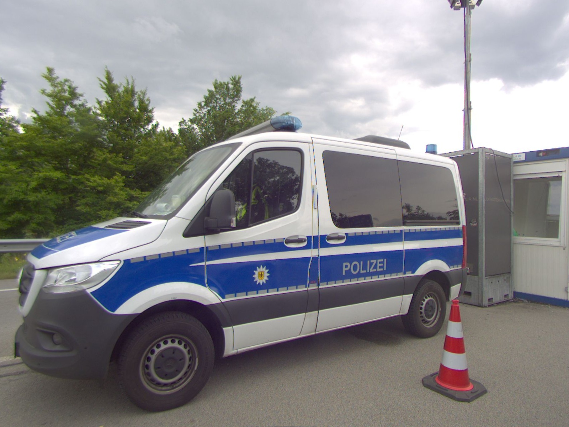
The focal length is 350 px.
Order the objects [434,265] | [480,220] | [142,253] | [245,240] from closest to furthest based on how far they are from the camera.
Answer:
[142,253]
[245,240]
[434,265]
[480,220]

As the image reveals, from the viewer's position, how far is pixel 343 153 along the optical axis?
370 centimetres

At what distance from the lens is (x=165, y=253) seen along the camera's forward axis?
259 cm

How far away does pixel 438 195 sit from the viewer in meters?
4.59

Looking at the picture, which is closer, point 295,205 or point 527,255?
point 295,205

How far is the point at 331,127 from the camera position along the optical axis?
11.6ft

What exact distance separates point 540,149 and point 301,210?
577 centimetres

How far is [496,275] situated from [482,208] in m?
1.25

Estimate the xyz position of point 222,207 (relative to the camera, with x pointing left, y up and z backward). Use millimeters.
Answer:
(845, 81, -4786)

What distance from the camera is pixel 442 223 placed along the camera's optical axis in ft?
15.0

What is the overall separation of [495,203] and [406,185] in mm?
3377

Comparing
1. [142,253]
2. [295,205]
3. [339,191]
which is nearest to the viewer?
[142,253]

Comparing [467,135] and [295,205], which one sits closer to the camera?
[295,205]

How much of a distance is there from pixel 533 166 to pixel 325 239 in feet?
18.0

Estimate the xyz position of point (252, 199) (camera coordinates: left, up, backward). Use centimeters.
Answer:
(43, 18, -464)

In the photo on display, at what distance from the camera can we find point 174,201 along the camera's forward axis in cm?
314

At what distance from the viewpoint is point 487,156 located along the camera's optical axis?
20.5ft

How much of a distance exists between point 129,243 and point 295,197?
62.6 inches

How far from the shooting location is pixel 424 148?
5064 millimetres

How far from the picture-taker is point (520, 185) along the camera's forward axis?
407 inches

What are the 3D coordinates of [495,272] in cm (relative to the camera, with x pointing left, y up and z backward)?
(-402, -108, -662)

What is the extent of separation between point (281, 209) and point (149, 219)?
3.96 feet

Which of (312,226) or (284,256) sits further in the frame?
(312,226)
